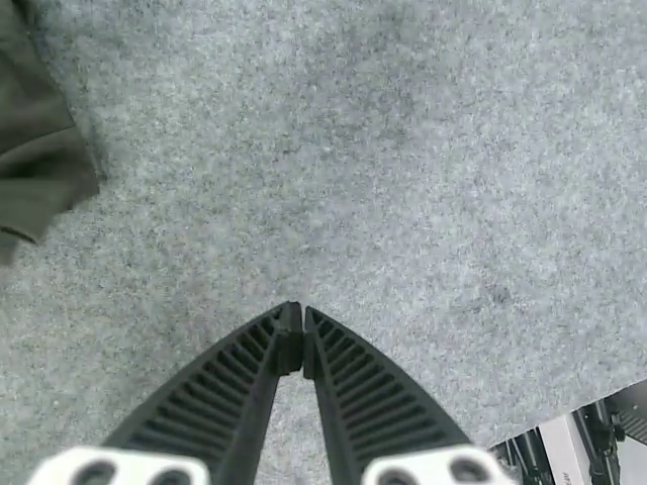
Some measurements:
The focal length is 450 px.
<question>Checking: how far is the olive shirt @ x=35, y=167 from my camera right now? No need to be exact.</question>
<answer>23 centimetres</answer>
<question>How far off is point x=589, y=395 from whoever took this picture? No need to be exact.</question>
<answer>34 centimetres</answer>
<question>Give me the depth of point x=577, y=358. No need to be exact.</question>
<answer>33 centimetres</answer>
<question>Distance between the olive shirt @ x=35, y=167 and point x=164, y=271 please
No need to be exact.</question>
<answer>8 centimetres</answer>
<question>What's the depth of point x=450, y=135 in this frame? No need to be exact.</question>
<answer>30 centimetres</answer>
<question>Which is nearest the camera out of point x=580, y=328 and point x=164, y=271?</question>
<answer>Point x=164, y=271</answer>
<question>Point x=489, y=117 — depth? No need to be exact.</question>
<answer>30 centimetres</answer>
